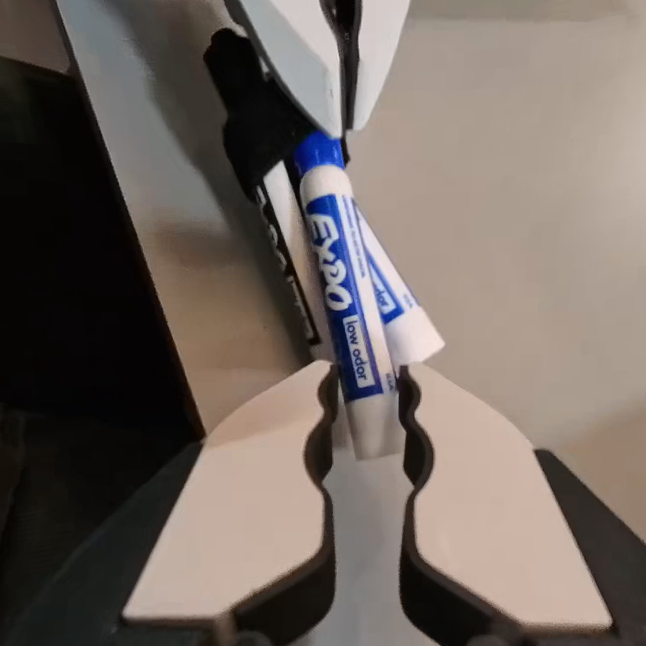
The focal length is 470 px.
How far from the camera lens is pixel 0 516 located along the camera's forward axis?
0.643 ft

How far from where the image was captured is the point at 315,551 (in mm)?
69

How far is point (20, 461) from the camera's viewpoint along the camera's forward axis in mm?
219

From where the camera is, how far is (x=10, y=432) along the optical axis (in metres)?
0.231

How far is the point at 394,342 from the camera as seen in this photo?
0.521ft

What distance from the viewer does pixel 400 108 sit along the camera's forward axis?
0.249m

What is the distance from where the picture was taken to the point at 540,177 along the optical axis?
0.840 feet

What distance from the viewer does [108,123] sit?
0.203m

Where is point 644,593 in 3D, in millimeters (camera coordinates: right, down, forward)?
(47, 39, 58)

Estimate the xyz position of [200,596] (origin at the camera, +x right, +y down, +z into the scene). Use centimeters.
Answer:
(-1.7, 3.9, 6.3)

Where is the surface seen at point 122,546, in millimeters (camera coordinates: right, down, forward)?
(-31, 36, 73)

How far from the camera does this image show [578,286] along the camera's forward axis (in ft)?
0.757
